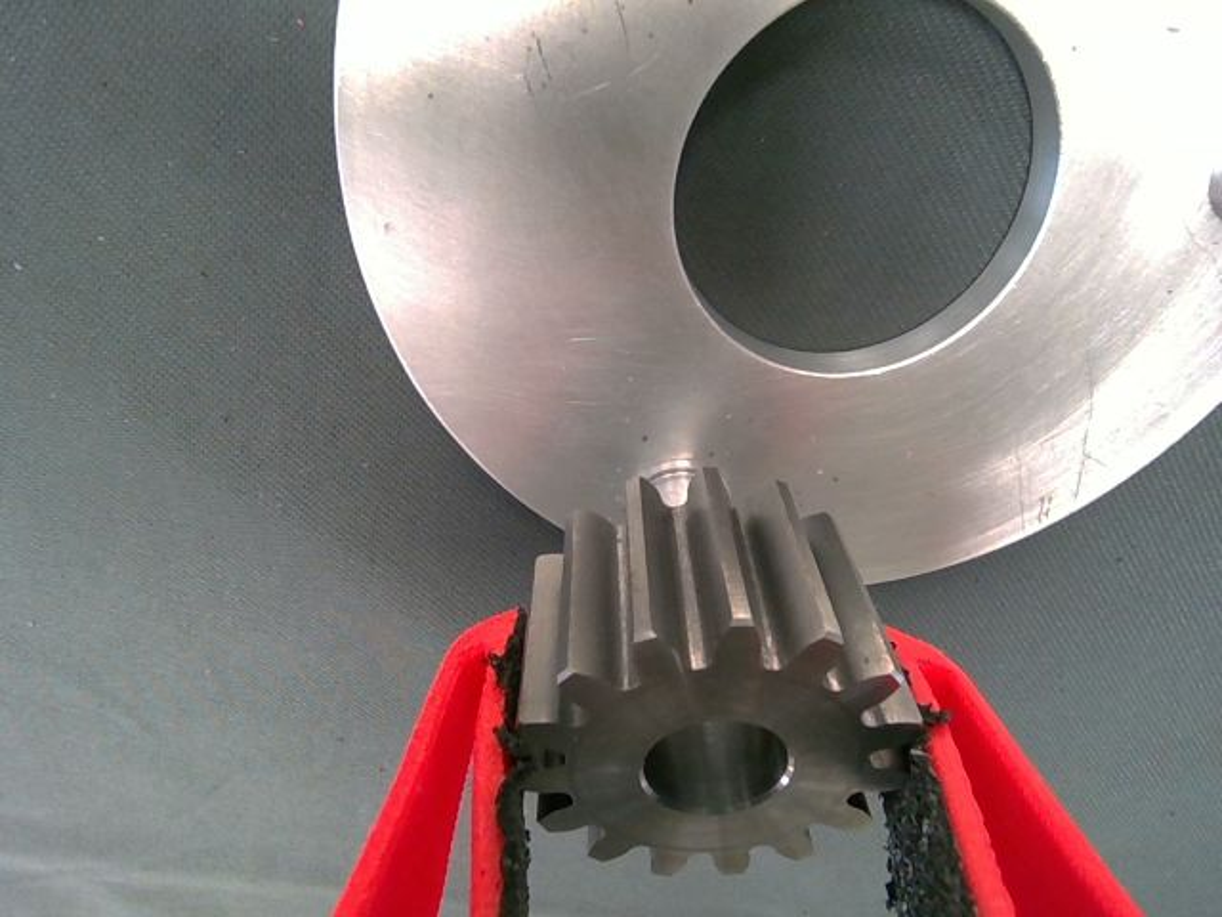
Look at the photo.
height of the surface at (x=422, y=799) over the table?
6.7 centimetres
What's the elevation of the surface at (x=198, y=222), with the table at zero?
0.0 centimetres
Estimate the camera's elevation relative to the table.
10.7 centimetres
